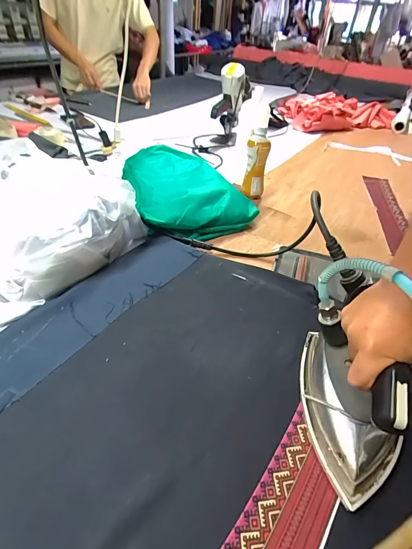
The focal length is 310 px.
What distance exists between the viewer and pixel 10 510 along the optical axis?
0.291 metres

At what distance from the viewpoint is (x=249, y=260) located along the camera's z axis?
0.637 m

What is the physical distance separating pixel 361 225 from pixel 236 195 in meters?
0.318

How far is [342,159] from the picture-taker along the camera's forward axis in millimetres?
1163

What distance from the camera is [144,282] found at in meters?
0.538

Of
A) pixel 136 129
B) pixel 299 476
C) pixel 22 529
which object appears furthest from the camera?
pixel 136 129

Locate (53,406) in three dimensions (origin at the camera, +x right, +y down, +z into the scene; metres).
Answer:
(-0.184, 0.159, 0.375)

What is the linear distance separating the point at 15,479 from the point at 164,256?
0.381 metres

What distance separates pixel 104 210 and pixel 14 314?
21.5cm

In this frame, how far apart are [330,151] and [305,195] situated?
445 millimetres

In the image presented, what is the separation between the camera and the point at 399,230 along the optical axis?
2.470ft

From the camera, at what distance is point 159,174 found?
754 millimetres

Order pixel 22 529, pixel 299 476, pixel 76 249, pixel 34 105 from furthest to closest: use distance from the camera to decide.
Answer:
pixel 34 105
pixel 76 249
pixel 299 476
pixel 22 529

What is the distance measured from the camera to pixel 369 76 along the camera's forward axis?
2044 mm

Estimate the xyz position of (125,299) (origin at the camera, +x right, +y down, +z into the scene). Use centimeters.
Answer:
(-13.3, 4.2, 51.4)

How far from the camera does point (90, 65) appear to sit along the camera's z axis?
1.598 metres

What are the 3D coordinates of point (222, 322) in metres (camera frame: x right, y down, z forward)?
(0.026, 0.074, 0.483)

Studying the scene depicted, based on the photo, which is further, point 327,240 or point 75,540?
point 327,240

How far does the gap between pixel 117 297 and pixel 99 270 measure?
0.247 ft

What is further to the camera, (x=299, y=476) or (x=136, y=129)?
(x=136, y=129)

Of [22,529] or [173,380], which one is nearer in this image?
[22,529]

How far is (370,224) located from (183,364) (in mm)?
607

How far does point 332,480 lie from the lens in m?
0.321
